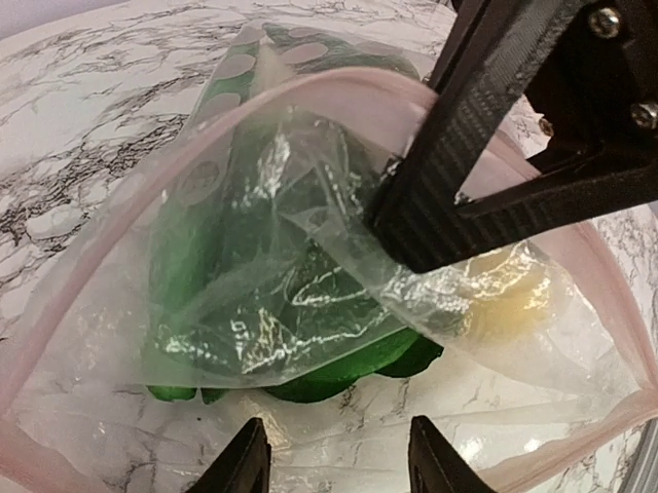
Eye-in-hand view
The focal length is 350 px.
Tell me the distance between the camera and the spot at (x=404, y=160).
6.3 centimeters

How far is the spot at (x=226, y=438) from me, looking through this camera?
13.7 centimeters

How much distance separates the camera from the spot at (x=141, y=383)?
13.6 centimeters

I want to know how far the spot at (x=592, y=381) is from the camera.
20.0 centimeters

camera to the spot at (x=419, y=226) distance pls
6.5 centimeters

